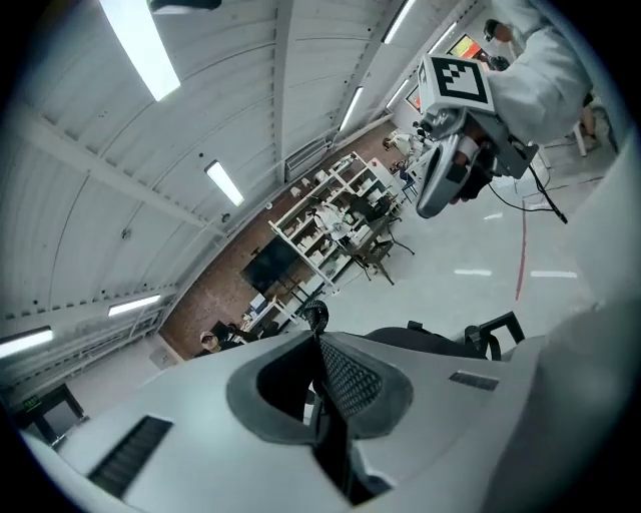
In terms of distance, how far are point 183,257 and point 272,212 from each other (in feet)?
7.76

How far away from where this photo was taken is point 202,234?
279.6 cm

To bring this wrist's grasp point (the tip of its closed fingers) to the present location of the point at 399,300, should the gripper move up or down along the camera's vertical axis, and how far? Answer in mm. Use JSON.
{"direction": "down", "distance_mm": 428}

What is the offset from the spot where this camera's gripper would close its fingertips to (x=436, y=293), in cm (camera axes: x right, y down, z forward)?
(109.6, 28.9, 108.1)

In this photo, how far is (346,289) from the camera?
270.9cm

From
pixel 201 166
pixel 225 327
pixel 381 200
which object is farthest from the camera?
pixel 381 200

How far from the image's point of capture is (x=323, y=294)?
333.0 cm

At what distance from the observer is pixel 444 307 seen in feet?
3.37

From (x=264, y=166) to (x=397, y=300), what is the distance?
11.045 ft

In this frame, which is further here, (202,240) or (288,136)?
(202,240)

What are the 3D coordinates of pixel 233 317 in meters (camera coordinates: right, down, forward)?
(-2.143, 1.534, 3.394)

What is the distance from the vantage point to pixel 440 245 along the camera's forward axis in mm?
1552

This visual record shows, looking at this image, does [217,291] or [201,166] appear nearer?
[201,166]

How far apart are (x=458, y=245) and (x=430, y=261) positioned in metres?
0.36

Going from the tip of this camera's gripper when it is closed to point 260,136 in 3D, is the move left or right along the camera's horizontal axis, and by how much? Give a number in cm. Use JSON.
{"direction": "left", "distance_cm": 93.7}

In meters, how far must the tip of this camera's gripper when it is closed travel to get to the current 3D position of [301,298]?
3.74

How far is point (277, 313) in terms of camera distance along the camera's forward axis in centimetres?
359.0

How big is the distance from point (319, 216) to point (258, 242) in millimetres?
2076

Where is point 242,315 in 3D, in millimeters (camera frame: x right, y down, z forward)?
(-1910, 1479, 3453)

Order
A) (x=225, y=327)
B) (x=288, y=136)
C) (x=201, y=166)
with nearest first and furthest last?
(x=201, y=166) < (x=288, y=136) < (x=225, y=327)

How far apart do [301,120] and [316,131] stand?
858mm

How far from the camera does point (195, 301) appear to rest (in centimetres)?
318.4

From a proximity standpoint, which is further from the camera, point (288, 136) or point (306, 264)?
point (306, 264)

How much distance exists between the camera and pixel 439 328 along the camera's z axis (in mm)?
934

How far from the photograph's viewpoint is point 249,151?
2.09 m

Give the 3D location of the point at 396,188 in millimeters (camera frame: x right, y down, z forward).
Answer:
(2144, -1880, 3709)

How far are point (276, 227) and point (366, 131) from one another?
449.3cm
